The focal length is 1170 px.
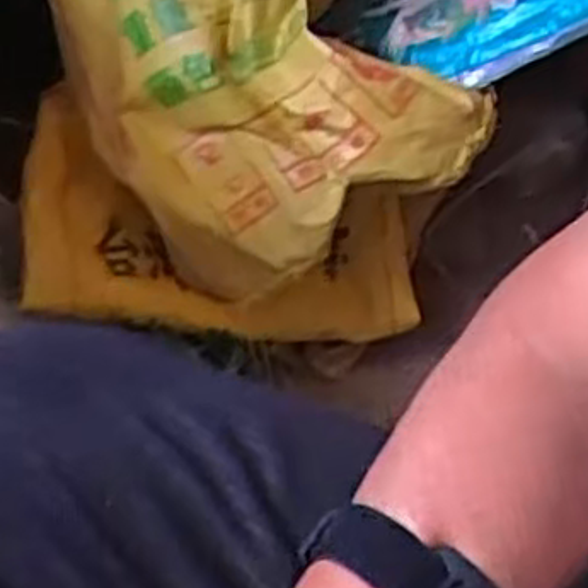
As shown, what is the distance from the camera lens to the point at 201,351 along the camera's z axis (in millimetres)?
1068

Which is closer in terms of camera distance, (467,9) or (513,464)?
(513,464)

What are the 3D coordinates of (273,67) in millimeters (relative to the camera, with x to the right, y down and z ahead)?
(-17, -186, 950)

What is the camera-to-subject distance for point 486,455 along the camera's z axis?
393 mm

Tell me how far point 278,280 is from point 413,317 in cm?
16.1

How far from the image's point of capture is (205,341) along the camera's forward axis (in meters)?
1.06

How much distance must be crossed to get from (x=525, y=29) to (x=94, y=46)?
0.37 metres

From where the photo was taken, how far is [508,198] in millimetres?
1268

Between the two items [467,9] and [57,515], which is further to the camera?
[467,9]

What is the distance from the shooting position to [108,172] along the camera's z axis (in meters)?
1.02

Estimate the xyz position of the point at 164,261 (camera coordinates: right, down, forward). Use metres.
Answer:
(-0.116, -0.029, 1.036)

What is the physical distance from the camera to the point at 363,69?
3.054ft

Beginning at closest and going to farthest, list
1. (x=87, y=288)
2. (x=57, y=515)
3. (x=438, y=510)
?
1. (x=438, y=510)
2. (x=57, y=515)
3. (x=87, y=288)

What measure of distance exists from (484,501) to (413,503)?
0.89 inches

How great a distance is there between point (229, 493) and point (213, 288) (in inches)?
21.65

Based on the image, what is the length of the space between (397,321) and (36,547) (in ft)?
2.15

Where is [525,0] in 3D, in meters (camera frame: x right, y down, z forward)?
(0.198, -0.252, 1.010)

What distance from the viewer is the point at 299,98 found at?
945 millimetres

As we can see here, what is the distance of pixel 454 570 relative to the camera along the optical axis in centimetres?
38.3

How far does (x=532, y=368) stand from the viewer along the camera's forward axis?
0.40 meters

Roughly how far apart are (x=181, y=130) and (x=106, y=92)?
0.266ft

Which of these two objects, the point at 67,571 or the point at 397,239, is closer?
the point at 67,571

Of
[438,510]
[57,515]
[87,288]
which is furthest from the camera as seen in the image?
[87,288]
